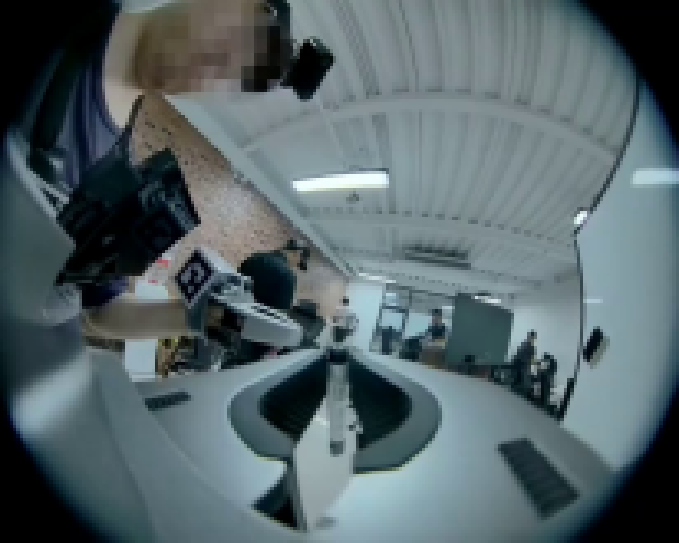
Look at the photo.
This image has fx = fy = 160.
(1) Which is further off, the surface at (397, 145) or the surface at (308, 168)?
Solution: The surface at (308, 168) lies farther out.
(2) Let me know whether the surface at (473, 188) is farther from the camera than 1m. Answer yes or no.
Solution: Yes
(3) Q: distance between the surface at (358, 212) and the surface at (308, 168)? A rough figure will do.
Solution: It's about 1.1m.
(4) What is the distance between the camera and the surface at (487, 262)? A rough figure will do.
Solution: I'd estimate 2.8m.
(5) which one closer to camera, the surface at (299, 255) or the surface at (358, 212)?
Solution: The nearer one is the surface at (299, 255).
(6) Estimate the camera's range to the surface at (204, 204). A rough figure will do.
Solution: It's 1.5m away.
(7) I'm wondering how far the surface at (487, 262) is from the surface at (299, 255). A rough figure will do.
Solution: Approximately 3.9m.
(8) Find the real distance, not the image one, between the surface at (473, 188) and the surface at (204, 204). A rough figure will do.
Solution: 3.2m
